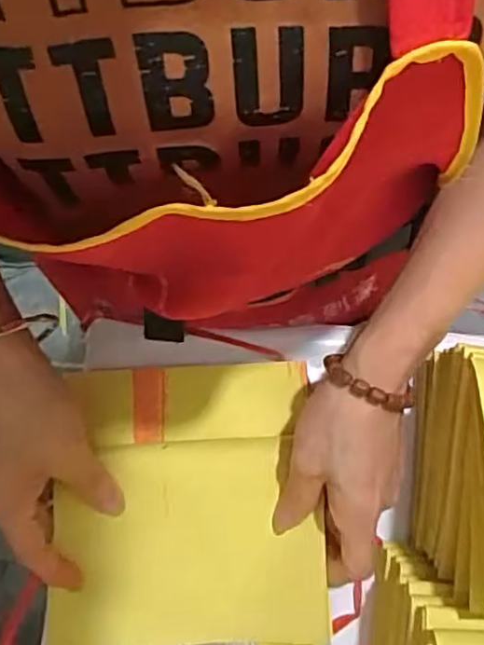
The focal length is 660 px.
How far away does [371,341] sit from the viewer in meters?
0.339

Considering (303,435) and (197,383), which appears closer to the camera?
(303,435)

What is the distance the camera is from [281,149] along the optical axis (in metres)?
0.217

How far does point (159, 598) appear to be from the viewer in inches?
15.75

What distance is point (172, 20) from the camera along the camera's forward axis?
0.576 feet

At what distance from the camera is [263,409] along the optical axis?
42.1 cm

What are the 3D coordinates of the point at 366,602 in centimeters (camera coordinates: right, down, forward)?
(7.5, 16.6, 40.2)

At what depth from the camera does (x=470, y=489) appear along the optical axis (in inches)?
12.50

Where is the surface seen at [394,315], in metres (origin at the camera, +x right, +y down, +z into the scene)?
(0.080, -0.004, 0.336)

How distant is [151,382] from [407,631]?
205 mm

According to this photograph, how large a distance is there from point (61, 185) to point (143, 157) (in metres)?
0.034

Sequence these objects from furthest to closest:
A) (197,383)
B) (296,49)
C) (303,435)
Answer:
(197,383), (303,435), (296,49)

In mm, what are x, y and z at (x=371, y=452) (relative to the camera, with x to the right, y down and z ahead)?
(68, 67, 343)

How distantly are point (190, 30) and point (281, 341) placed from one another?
27.6cm

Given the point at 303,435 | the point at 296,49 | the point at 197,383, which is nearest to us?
the point at 296,49

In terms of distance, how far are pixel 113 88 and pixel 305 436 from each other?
22.0cm

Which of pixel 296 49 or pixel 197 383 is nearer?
pixel 296 49

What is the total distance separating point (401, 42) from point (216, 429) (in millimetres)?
289

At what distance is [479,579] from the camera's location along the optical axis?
29.7 centimetres

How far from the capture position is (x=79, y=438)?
1.252 ft

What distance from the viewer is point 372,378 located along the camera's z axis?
13.17 inches

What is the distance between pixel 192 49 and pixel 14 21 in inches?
1.86

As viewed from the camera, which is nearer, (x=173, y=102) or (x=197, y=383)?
(x=173, y=102)
